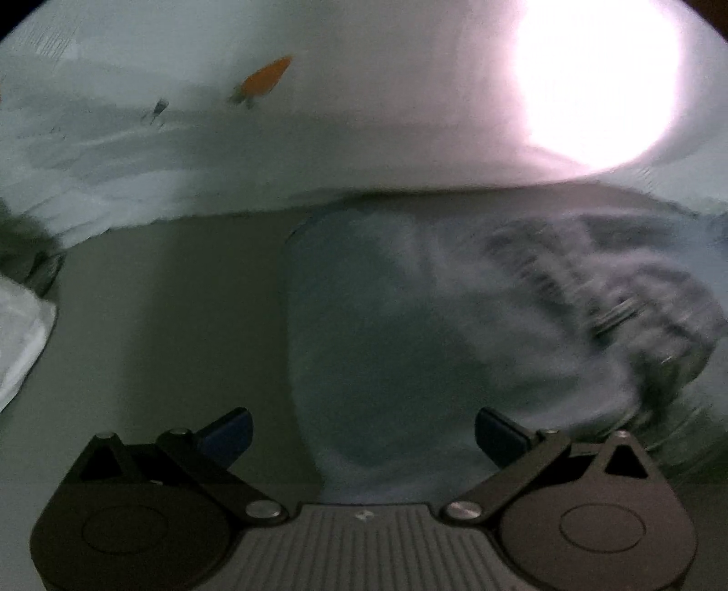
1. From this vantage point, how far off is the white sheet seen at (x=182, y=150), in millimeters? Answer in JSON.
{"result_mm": 306}
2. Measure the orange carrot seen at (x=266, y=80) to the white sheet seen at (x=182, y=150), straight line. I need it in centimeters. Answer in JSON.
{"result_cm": 12.9}
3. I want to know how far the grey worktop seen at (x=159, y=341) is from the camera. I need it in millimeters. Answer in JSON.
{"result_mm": 258}
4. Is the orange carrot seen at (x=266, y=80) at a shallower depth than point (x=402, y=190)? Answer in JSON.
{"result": true}
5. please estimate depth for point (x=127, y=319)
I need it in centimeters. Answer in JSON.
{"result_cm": 27.4}
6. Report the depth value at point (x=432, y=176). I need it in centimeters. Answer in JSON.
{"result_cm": 34.9}
